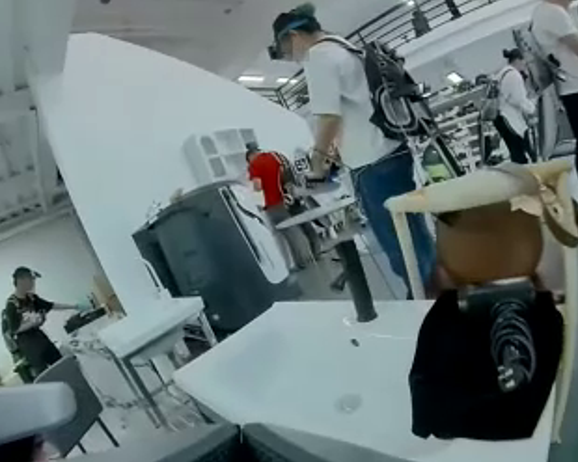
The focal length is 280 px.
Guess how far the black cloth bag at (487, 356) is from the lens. 310 mm
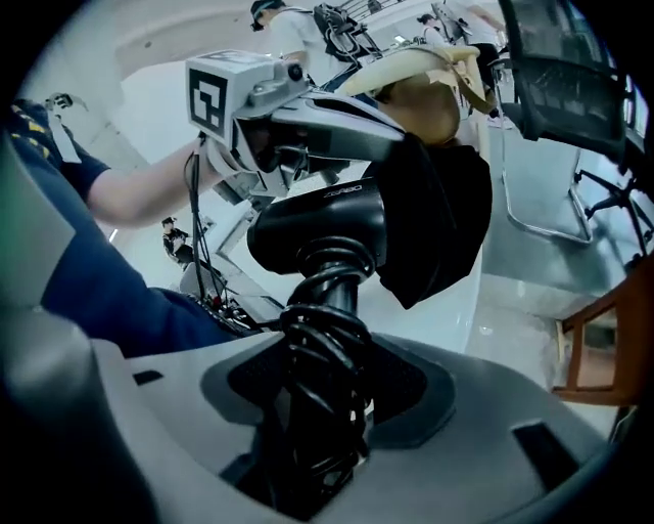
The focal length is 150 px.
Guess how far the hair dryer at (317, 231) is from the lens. 114 mm
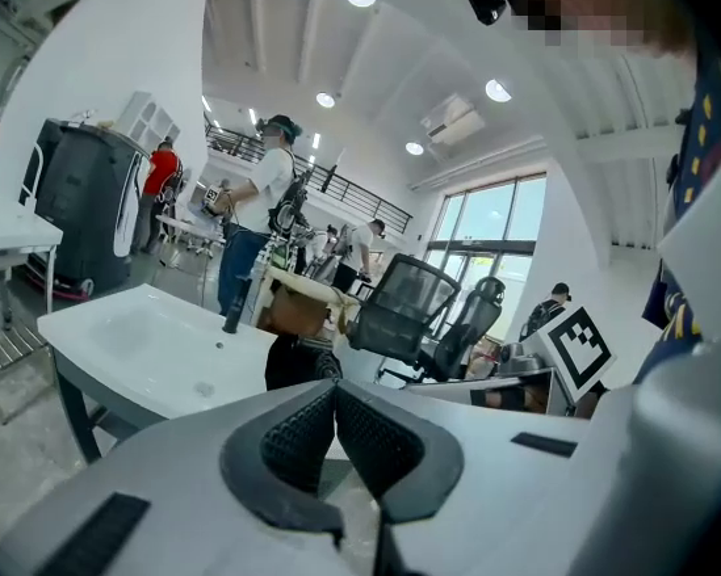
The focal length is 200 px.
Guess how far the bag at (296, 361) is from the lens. 516 mm
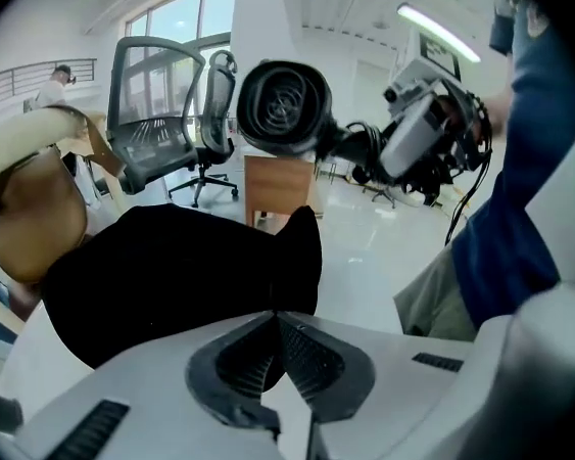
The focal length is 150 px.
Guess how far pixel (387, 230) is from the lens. 1830 mm
